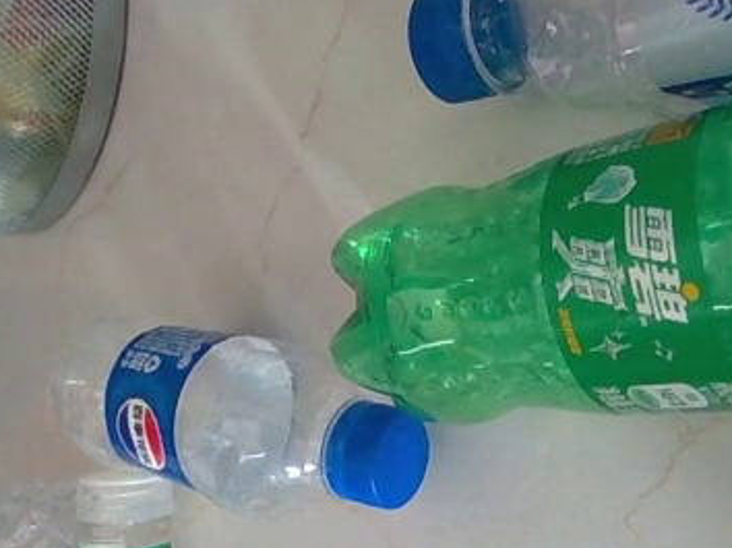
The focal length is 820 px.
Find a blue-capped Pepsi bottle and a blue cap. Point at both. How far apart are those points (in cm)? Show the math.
Blue-capped Pepsi bottle: pixel (253, 422), depth ≈ 25.4 cm
Blue cap: pixel (377, 449), depth ≈ 23.1 cm
Difference in the image plane ≈ 3.6 cm
Depth difference = 25.4 - 23.1 = 2.3 cm
Total distance = √(difference in the image plane² + depth difference²) = √(3.6² + 2.3²) = 4.3 cm
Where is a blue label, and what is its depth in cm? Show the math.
Position in the image: (151, 371)
Opposite edges: (139, 466), (176, 328)
Apparent size = √((176 - 139)² + (466 - 328)²) = 143 px
Real size ≈ 5.1 cm
Depth = focal length × real size / apparent size = 820 × 5.1 / 143 = 29.2 cm
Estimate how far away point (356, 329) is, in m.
0.207
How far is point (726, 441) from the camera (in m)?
0.195
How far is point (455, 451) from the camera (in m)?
0.253
